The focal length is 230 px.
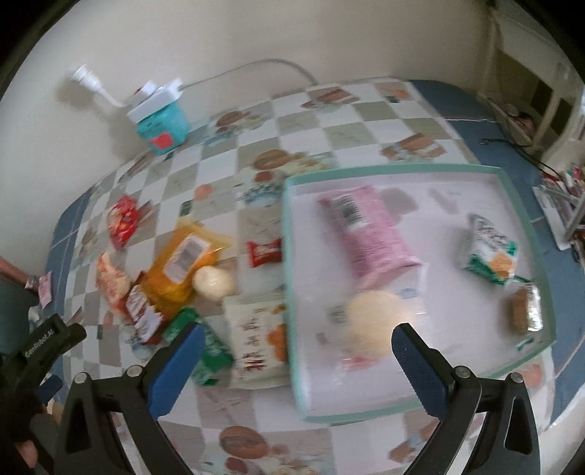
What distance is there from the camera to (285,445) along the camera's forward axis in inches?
6.09

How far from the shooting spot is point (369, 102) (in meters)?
0.309

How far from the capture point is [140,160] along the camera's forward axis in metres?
0.377

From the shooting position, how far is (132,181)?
353 millimetres

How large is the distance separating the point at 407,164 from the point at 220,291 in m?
0.236

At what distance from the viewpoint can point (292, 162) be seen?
27.6 cm

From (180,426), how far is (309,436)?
0.144m

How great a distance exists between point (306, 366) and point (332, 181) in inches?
7.36

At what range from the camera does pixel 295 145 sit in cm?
28.9

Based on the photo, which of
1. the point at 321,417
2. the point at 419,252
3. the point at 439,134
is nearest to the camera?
the point at 321,417

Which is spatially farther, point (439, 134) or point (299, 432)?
point (439, 134)

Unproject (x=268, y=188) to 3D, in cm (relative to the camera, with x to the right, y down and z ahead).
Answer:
(-3.4, -8.5, 26.6)

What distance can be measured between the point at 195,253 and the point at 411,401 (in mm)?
246

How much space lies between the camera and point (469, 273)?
0.181 metres

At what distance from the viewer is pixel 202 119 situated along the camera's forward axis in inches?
14.96

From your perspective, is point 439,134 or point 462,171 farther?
point 439,134

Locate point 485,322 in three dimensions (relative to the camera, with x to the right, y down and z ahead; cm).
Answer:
(18.8, 6.4, 15.9)

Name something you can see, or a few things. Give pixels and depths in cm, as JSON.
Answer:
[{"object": "pink packet", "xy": [369, 234], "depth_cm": 17.9}]
